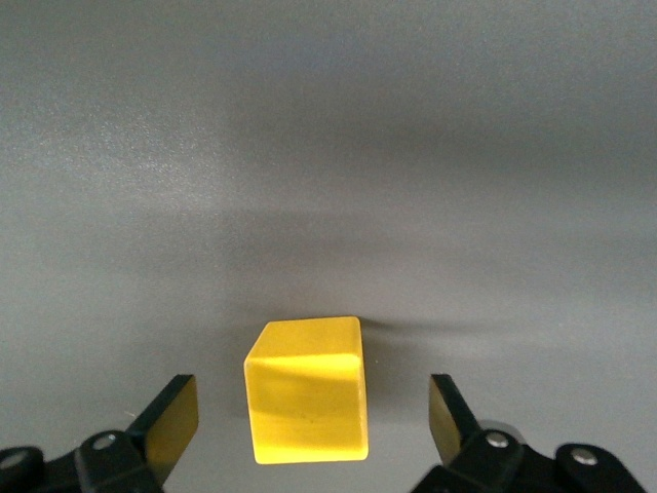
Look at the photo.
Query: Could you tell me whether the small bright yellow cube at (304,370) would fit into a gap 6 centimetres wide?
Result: yes
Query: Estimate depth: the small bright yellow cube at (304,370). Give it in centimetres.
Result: The range from the camera to the small bright yellow cube at (304,370) is 15.8 centimetres.
